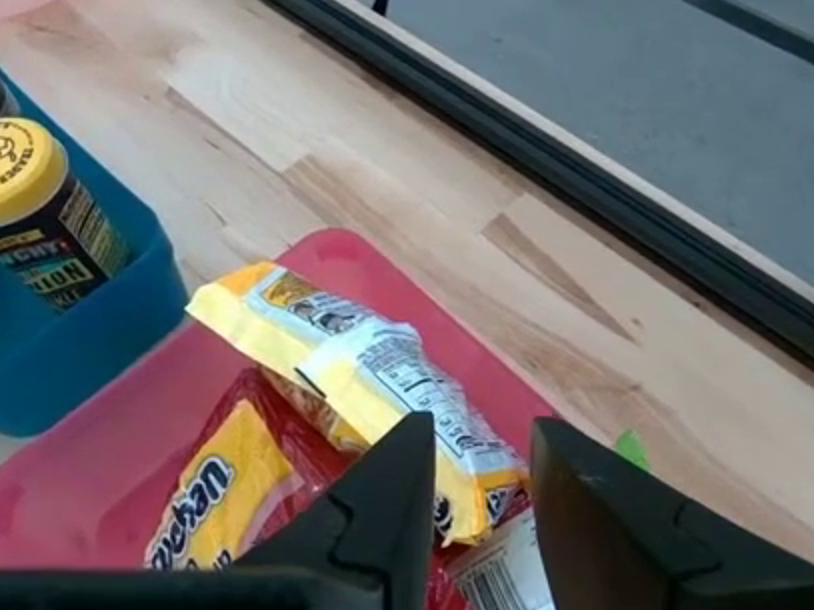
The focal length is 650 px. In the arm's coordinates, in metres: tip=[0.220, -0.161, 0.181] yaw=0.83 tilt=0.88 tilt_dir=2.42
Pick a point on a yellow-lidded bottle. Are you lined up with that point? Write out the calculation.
Yellow-lidded bottle: pixel (5, 189)
Where the gripper would land if lowered straight down: (471, 546)
Offset right in the picture ≈ -0.175 m
Offset up in the picture ≈ 0.132 m
Picture right, in the arm's axes = (cos(yaw), sin(yaw)) = (cos(0.83), sin(0.83)) = (0.675, 0.738)
Picture up, in the arm's axes = (-sin(yaw), cos(yaw)) = (-0.738, 0.675)
Move = offset right · picture right + offset up · picture up = -0.175 · (0.675, 0.738) + 0.132 · (-0.738, 0.675) = (-0.216, -0.040) m
Target = tip + move = (0.220, -0.161) + (-0.216, -0.040) = (0.004, -0.201) m
Length of the move = √((-0.216)² + (-0.040)²) = 0.220 m
Lined up (within 0.02 m)? 0.220 ≥ 0.02, so no
